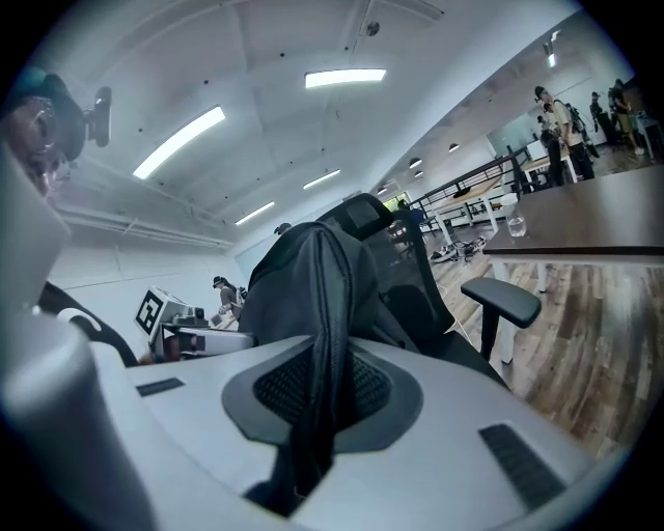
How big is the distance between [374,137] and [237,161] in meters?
3.60

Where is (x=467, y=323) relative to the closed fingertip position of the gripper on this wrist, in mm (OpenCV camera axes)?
(1121, 456, 897)

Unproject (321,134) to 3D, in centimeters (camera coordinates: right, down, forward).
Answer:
(-27.9, -333.1, 345.4)

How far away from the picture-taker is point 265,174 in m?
3.96

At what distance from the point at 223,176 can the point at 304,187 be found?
7.073 feet

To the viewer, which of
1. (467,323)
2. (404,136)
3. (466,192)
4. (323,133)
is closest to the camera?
(467,323)

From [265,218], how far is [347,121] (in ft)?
12.42

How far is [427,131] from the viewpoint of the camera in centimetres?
235.0

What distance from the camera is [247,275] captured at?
16.109 feet

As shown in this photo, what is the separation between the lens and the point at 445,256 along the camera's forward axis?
6.706ft

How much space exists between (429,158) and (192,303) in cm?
818.5

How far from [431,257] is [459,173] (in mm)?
4591

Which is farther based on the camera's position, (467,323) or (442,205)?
(442,205)

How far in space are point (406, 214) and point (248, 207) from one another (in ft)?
16.77

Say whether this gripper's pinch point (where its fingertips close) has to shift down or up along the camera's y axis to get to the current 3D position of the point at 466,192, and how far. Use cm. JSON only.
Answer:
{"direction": "up", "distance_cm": 113.6}

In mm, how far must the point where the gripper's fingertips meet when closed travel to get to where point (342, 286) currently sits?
39

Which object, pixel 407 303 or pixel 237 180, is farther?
pixel 237 180

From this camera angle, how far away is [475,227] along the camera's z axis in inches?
93.64

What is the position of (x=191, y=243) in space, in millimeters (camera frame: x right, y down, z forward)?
(-3267, -420, 2929)

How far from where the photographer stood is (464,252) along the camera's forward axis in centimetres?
190.0

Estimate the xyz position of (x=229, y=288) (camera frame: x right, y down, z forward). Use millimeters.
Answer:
(-1889, 513, 2592)

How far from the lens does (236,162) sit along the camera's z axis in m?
2.87

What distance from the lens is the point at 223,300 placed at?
2.40m

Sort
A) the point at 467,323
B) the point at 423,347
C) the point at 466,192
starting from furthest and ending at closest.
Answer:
the point at 466,192, the point at 467,323, the point at 423,347

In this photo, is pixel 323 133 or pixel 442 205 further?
pixel 323 133

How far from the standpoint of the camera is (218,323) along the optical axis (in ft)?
8.69

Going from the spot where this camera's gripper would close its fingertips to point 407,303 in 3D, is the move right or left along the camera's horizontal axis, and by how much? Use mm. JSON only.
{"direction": "right", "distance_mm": 320}
